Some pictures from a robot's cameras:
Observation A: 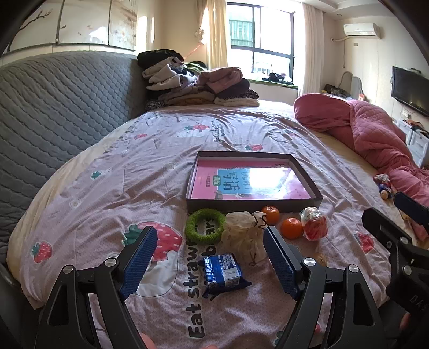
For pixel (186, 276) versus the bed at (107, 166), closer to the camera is pixel (186, 276).
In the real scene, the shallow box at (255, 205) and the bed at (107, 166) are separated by 46cm, point to point.
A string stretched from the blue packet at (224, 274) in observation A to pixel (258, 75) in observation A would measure 339cm.
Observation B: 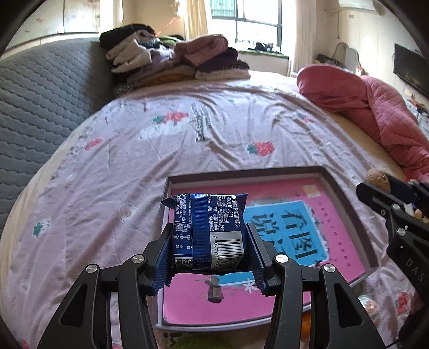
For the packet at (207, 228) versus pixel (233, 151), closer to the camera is the packet at (207, 228).
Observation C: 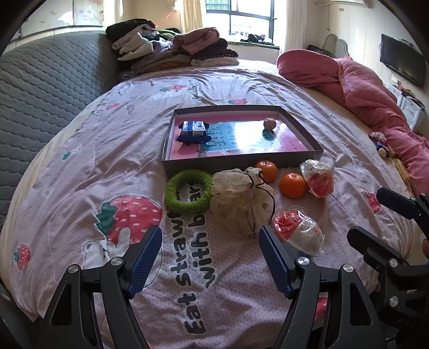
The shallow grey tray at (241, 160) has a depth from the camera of 26cm.
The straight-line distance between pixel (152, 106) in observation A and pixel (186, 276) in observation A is 139cm.
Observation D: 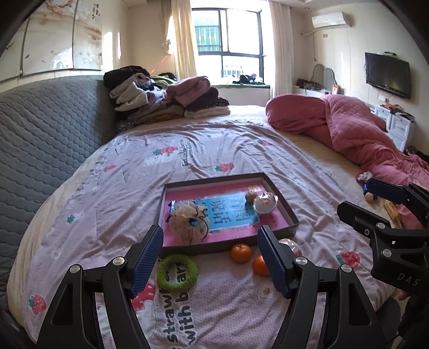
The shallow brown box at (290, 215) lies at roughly 35cm from the camera.
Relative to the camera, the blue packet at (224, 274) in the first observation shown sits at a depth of 20cm.
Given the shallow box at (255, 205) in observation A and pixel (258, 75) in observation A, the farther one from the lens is pixel (258, 75) in observation A.
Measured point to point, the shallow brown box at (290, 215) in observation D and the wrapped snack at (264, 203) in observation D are 7cm apart.
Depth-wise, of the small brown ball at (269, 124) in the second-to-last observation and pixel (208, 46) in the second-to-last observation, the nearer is the small brown ball at (269, 124) in the second-to-last observation.
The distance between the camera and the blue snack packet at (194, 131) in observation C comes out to 32cm.
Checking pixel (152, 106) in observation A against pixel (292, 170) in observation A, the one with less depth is pixel (292, 170) in observation A.
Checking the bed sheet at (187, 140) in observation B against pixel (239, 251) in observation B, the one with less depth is pixel (239, 251) in observation B.
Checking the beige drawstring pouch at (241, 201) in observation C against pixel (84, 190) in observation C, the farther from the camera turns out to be pixel (84, 190) in observation C.
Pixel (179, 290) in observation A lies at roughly 20cm from the camera.
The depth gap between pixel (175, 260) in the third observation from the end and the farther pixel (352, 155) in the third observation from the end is 26cm.
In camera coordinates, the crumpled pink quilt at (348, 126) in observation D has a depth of 55cm.
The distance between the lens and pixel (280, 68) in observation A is 276cm.
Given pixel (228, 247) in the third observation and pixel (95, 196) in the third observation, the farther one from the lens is pixel (95, 196) in the third observation.
